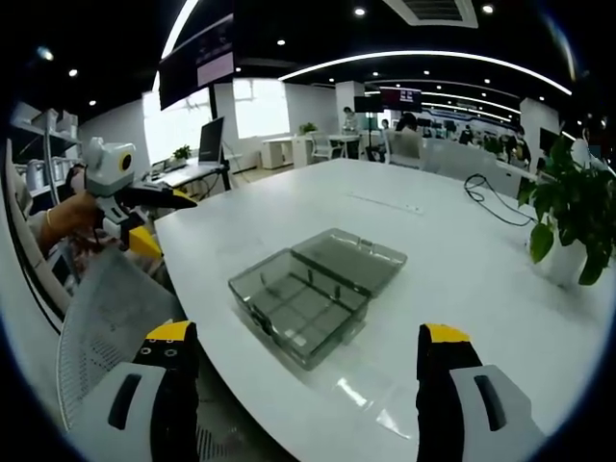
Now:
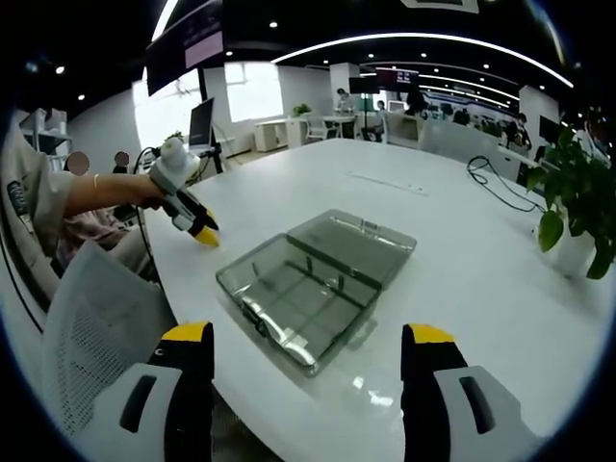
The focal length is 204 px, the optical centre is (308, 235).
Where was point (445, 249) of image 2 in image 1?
[435, 264]
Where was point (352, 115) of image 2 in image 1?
[357, 134]
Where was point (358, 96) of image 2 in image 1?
[363, 115]
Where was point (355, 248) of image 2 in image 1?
[351, 262]
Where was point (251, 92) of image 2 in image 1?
[259, 109]
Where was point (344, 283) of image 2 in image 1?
[340, 292]
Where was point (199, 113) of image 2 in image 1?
[209, 130]
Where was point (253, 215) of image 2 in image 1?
[261, 231]
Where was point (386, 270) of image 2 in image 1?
[378, 281]
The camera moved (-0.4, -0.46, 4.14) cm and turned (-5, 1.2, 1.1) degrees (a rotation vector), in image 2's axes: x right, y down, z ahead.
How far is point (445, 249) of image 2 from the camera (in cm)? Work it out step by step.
Match in image 1: (435, 264)
Lens distortion: too large to triangulate
Depth by eye ~ 29.3 cm
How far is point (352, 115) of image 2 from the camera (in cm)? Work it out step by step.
Match in image 1: (357, 134)
Lens distortion: too large to triangulate
Depth by eye ~ 359.9 cm
